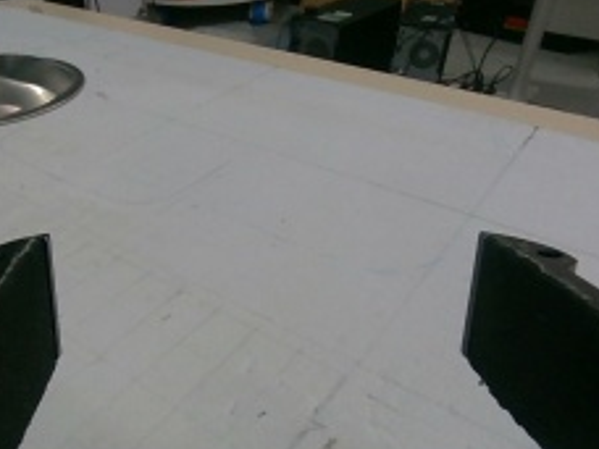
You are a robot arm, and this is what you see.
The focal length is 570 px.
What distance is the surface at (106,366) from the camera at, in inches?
Approximately 7.9 in
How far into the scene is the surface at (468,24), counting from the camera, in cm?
Approximately 279.6 cm
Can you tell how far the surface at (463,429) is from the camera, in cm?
Approximately 19.5 cm
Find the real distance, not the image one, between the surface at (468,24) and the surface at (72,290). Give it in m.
Approximately 2.857 m
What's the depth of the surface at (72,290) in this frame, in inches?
Approximately 9.2 in
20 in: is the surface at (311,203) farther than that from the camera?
No
